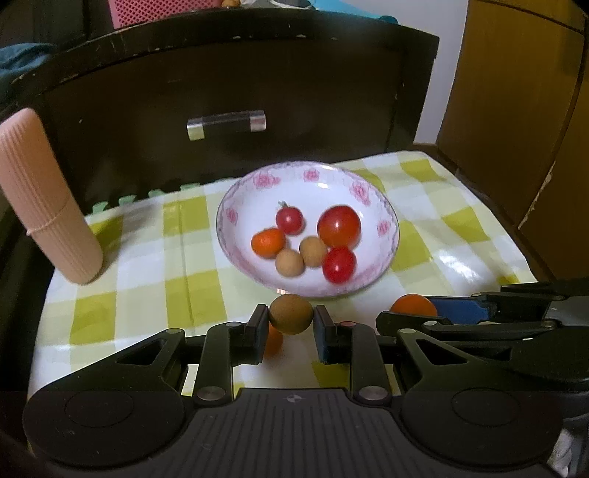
Given the small stemmed red tomato seen at (289, 218) and the white floral-rimmed china plate, return the one closer to the camera.
Answer:
small stemmed red tomato
How wide is the brown round fruit seen at (289, 261), so I know how far to open the claw in centimeters? Number only.
Answer:
2.5
Which is farther out, the brown round fruit seen at (289, 261) or the tan round fruit seen at (291, 312)?
Answer:
brown round fruit
